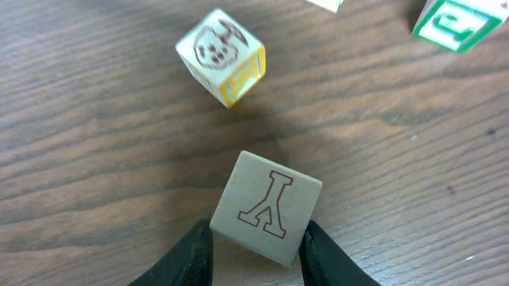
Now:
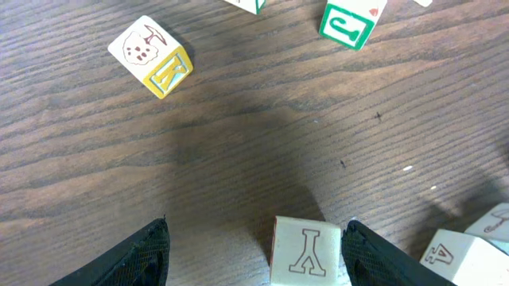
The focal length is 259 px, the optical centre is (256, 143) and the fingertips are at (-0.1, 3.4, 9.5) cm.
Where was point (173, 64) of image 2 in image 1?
[250, 67]
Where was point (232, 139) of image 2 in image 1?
[315, 157]
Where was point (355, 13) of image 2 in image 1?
[477, 8]
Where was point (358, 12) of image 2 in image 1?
[481, 7]
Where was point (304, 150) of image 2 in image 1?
[402, 172]
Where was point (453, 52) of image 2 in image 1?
out of view
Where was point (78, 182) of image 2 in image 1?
[132, 205]
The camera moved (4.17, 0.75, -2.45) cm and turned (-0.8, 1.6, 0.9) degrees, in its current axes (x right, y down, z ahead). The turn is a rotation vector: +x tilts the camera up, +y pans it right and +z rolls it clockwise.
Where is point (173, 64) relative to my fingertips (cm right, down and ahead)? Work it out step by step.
Match in image 1: (250, 67)
Lens distortion: small
Without the rotation = (250, 67) rotated by (0.8, -1.6, -0.9) degrees = (241, 63)
Parallax in x = 241 - 173 = 68 px
Pixels from centre = 241 - 256 = -15 px
Depth = (focal length × move right - pixels from centre × move ahead) / parallax = (259 × 4.17 - (-15) × (-2.45)) / 68 = (1080.03 - 36.75) / 68 = 1043.28 / 68 = 15.3 cm
Right of the camera = (x - centre x) × depth / focal length = (173 - 256) × 15.3 / 259 = -4.9 cm
Down from the camera = (y - centre y) × depth / focal length = (64 - 143) × 15.3 / 259 = -4.7 cm
Offset = (right, down, depth) - fingertips = (-4.9, -4.7, 15.3) - (-0.1, 3.4, 9.5) = (-4.8, -8.1, 5.8) cm
Is that point where the fingertips would close? no
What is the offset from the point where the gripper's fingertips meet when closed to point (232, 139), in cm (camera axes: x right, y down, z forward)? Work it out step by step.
Match in image 1: (315, 157)
Lens distortion: small
Without the rotation = (315, 157) rotated by (0.8, -1.6, -0.9) degrees = (308, 152)
Parallax in x = 308 - 232 = 76 px
Pixels from centre = 308 - 256 = 52 px
Depth = (focal length × move right - pixels from centre × move ahead) / parallax = (259 × 4.17 - 52 × (-2.45)) / 76 = (1080.03 - (-127.4)) / 76 = 1207.43 / 76 = 15.9 cm
Right of the camera = (x - centre x) × depth / focal length = (232 - 256) × 15.9 / 259 = -1.5 cm
Down from the camera = (y - centre y) × depth / focal length = (139 - 143) × 15.9 / 259 = -0.2 cm
Offset = (right, down, depth) - fingertips = (-1.5, -0.2, 15.9) - (-0.1, 3.4, 9.5) = (-1.4, -3.6, 6.4) cm
Is that point where the fingertips would close? no
